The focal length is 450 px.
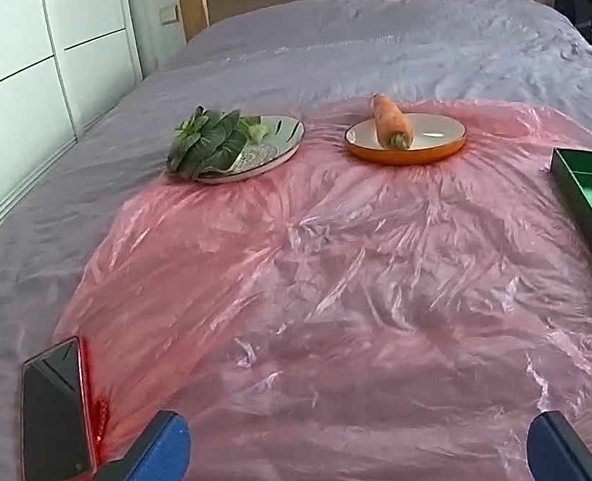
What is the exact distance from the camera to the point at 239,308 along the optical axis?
14.26 inches

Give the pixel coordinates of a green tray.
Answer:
[577,180]

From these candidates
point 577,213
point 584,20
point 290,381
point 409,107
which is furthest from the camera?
point 584,20

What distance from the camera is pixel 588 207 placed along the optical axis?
0.37 m

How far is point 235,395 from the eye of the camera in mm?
294

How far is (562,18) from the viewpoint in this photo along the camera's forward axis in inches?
51.96

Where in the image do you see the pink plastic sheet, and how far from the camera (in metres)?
(352, 296), 0.359 metres

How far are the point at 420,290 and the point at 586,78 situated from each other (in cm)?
93.1

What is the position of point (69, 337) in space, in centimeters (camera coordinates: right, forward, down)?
(-21.8, 37.8, 8.5)

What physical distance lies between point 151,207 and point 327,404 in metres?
0.34

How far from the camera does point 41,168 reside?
47.56 inches

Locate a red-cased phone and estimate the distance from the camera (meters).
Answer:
(55, 419), 0.303 meters

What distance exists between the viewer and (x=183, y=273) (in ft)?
1.33

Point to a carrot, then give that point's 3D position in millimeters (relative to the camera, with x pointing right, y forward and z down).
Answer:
(389, 128), at (119, 566, -149)

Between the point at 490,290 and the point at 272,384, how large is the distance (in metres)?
0.19

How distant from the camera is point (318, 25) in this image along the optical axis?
4.486ft

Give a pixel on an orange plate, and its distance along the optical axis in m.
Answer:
[436,149], 0.542 m

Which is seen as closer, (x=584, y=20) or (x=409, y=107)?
(x=409, y=107)

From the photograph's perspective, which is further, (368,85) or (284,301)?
(368,85)

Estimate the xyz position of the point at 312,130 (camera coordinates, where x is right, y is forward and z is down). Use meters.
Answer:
(0.023, 0.684, -0.172)

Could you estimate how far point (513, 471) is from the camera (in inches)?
8.16

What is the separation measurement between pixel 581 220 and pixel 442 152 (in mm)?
210
